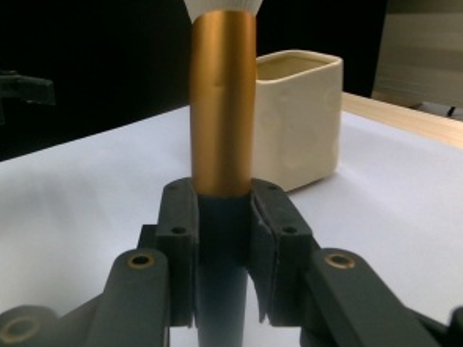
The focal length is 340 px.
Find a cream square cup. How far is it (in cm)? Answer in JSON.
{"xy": [298, 74], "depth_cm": 25.7}
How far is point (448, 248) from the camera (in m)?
0.228
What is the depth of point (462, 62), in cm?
121.3
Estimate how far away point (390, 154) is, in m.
0.338
